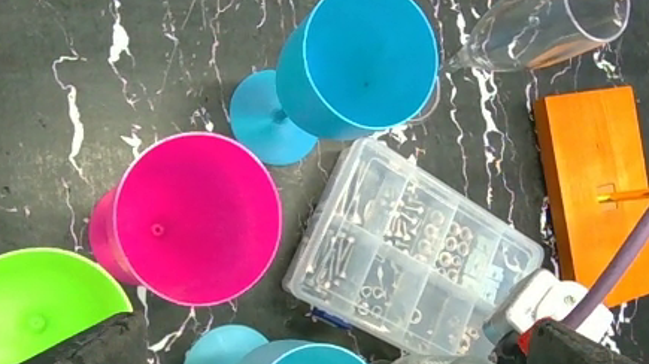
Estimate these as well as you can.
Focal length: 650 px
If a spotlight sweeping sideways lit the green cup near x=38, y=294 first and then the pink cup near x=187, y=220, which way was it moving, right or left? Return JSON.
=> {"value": "right"}
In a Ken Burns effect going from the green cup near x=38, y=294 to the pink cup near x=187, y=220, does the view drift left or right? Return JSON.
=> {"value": "right"}
